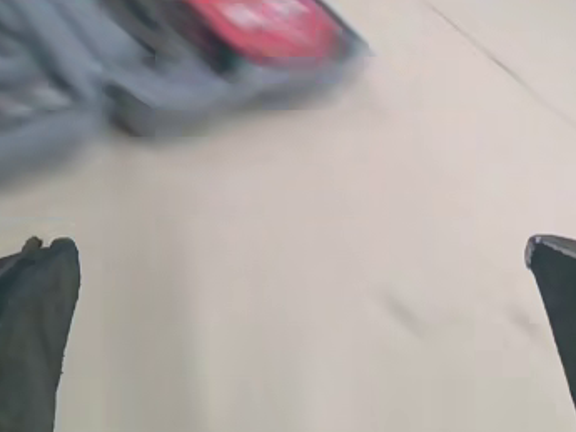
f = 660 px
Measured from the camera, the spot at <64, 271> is 0.096m away.
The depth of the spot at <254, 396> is 0.189m.
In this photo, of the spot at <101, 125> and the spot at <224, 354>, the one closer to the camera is the spot at <224, 354>.
